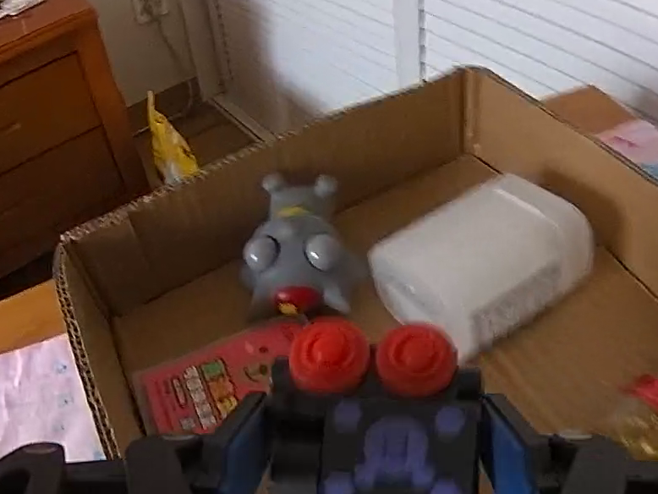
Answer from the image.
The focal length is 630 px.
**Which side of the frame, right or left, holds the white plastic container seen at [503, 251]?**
right

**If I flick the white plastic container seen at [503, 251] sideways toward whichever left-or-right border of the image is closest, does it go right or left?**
right

